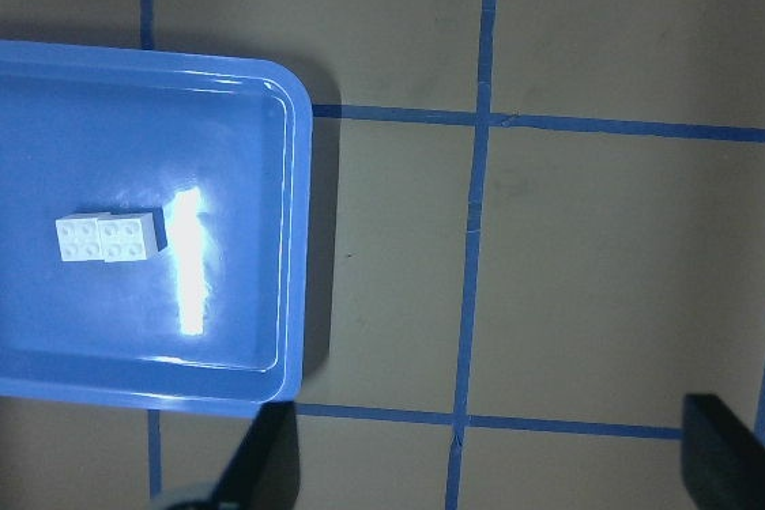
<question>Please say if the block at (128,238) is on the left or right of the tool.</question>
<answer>I'm going with left.</answer>
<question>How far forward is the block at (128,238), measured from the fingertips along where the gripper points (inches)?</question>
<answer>11.9 in.</answer>
